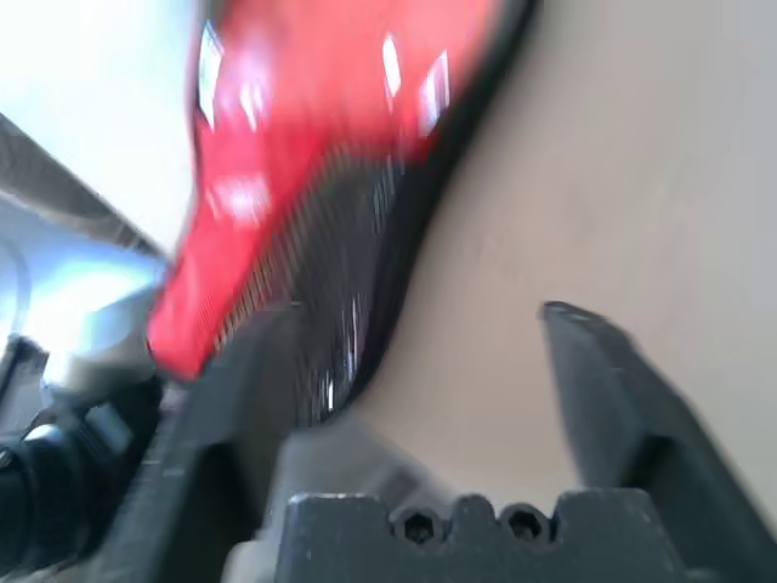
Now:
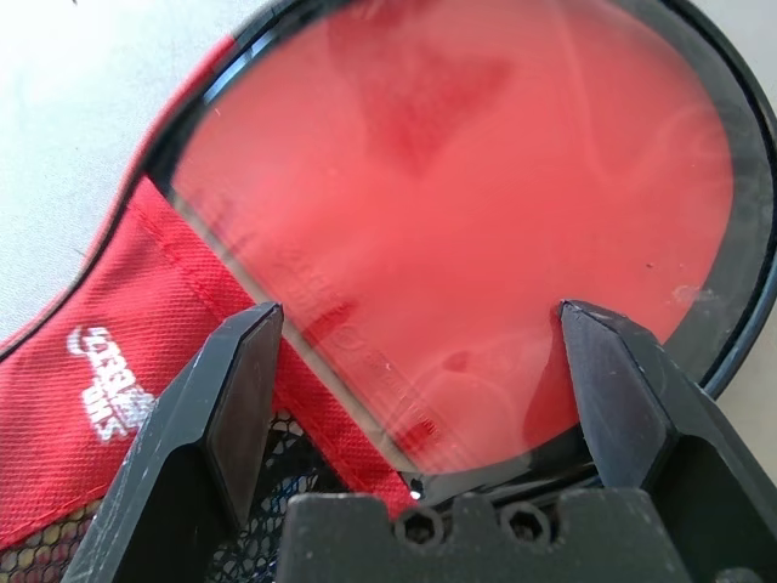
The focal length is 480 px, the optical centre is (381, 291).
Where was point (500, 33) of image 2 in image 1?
out of view
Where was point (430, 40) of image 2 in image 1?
out of view
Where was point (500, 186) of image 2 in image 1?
out of view
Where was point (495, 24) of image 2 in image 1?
out of view
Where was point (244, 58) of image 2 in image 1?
out of view
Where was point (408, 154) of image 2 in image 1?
out of view
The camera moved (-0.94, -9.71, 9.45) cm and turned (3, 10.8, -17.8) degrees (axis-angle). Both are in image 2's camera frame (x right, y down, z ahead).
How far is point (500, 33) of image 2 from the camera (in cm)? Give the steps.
Match in image 1: out of view, so can't triangulate
Estimated depth ≈ 15.8 cm
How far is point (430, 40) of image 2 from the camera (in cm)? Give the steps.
Match in image 1: out of view, so can't triangulate
Estimated depth ≈ 16.0 cm
